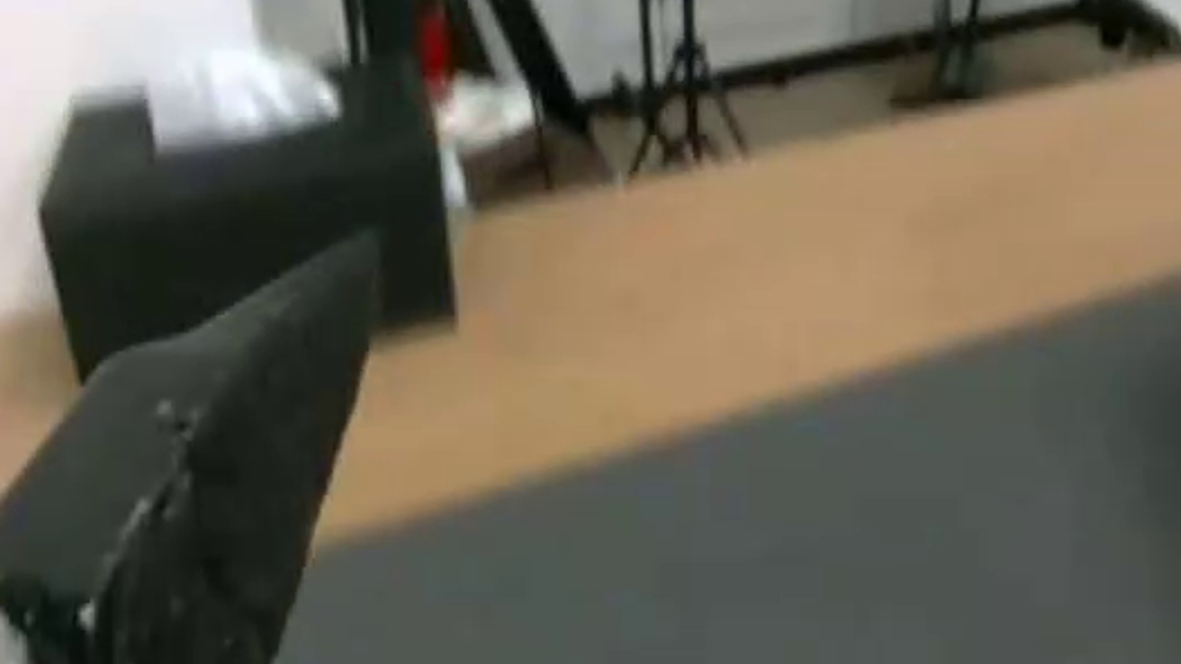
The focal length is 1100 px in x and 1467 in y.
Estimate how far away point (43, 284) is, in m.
0.684
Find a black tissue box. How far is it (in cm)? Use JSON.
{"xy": [160, 237], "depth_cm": 56.8}
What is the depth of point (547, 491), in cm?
51.4
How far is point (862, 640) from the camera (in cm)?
43.0
